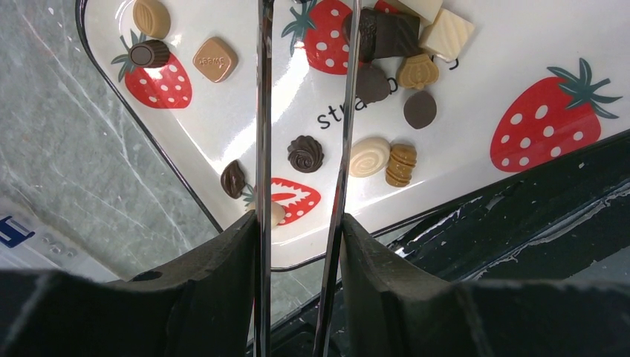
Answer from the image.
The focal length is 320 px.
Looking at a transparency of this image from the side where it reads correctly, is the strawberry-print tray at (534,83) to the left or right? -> right
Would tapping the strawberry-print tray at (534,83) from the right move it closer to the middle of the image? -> yes
